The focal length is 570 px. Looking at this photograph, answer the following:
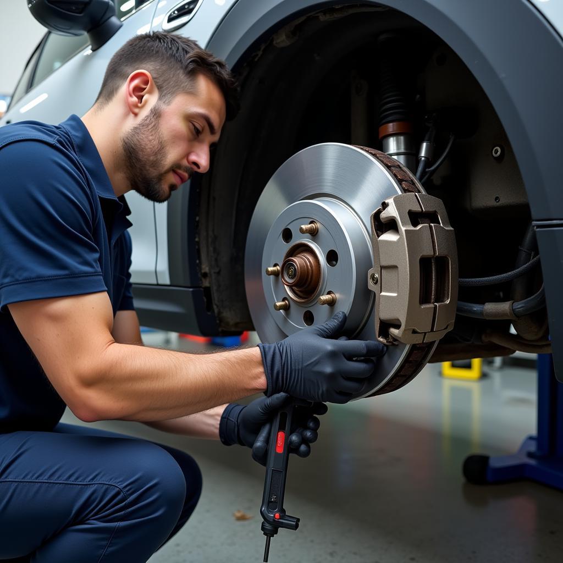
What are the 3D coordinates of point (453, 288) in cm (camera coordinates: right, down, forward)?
(21, 1, 68)

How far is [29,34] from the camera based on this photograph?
556 cm

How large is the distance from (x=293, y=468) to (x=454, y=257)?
3.15 feet

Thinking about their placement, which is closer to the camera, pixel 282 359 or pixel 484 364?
pixel 282 359

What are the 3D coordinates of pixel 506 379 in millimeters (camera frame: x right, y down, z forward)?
(1077, 467, 2713)

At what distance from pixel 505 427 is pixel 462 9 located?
5.29 feet

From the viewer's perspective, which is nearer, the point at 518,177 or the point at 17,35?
the point at 518,177

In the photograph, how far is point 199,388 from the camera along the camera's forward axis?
0.71m

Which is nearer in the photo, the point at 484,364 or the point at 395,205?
the point at 395,205

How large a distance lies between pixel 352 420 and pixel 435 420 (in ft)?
0.93

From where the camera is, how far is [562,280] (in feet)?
1.86

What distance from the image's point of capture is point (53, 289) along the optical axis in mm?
650

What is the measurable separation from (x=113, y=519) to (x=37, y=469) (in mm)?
114

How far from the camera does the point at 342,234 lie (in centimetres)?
73

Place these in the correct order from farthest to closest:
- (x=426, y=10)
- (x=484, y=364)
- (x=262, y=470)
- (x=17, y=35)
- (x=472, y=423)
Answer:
(x=17, y=35)
(x=484, y=364)
(x=472, y=423)
(x=262, y=470)
(x=426, y=10)

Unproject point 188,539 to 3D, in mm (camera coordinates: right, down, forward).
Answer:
(-180, 497, 1094)

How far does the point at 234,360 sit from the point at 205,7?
66 centimetres

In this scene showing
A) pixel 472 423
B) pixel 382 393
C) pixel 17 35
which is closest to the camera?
pixel 382 393

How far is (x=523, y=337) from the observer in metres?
0.79

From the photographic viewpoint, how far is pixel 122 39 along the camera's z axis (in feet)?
4.09

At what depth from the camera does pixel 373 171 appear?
721 millimetres

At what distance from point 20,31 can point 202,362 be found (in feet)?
19.6

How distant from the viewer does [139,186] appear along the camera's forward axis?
3.02ft
